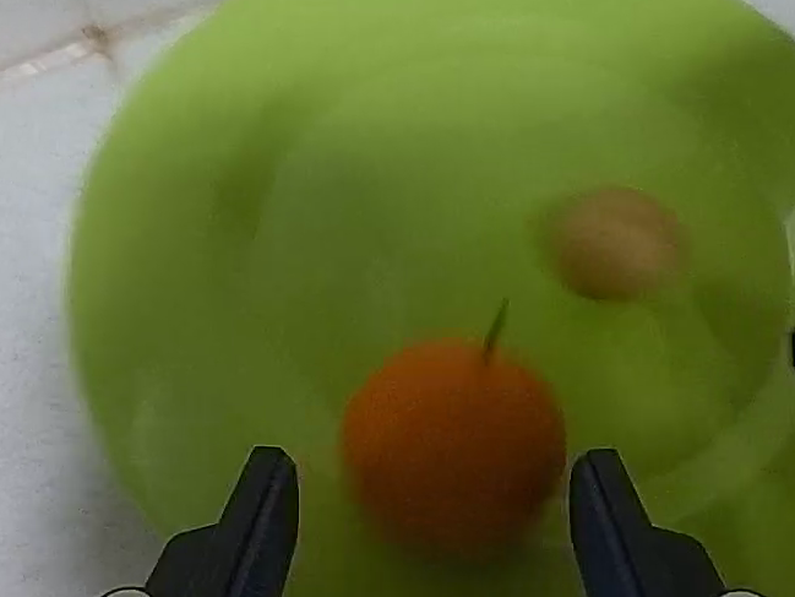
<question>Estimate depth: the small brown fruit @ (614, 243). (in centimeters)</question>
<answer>17.1</answer>
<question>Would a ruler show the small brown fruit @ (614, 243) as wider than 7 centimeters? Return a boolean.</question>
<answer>False</answer>
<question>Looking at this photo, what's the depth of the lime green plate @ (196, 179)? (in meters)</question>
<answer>0.175</answer>
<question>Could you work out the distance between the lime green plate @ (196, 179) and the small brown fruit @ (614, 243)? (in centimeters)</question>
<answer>10.1</answer>
